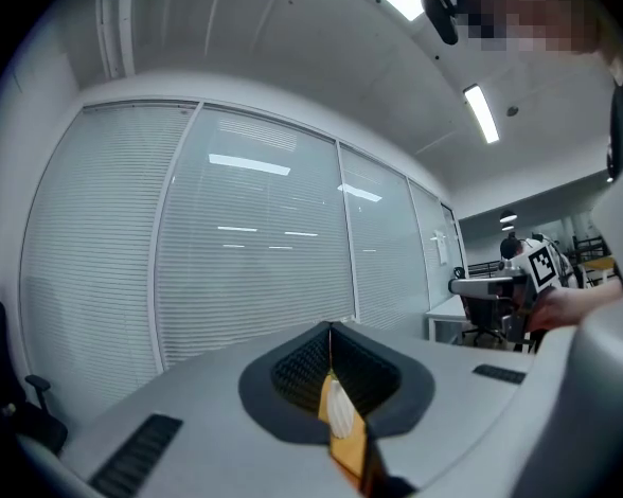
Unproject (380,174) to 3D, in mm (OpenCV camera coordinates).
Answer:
(698, -763, 1444)

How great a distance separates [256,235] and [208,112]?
929mm

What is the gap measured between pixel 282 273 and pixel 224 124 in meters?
1.022

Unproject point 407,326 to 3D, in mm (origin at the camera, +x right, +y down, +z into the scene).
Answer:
(833, 697, 1193)

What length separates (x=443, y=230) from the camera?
2018 millimetres

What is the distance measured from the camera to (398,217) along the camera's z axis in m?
1.427

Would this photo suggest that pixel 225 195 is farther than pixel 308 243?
No

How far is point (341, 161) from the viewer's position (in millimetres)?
1193

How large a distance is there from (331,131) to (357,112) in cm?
82.6

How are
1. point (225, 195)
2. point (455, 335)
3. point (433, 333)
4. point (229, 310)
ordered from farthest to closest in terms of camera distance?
point (455, 335)
point (433, 333)
point (225, 195)
point (229, 310)

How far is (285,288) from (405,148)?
265.6 centimetres

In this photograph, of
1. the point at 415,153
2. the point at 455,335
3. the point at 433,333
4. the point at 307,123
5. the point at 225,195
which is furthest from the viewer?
the point at 415,153

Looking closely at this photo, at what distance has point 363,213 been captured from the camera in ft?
3.911

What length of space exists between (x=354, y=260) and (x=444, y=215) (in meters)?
2.476

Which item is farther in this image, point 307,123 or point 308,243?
point 307,123

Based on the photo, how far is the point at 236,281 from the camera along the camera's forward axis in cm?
72.6

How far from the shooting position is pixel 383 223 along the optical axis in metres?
1.284

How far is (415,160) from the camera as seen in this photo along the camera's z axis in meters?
2.106

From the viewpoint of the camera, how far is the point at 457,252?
2.267 metres

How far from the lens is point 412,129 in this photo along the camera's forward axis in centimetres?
223.4

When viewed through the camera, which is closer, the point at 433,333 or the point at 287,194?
the point at 287,194

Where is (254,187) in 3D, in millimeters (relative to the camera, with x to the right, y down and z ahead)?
(-322, -347, 848)

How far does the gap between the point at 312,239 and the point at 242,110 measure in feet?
3.425
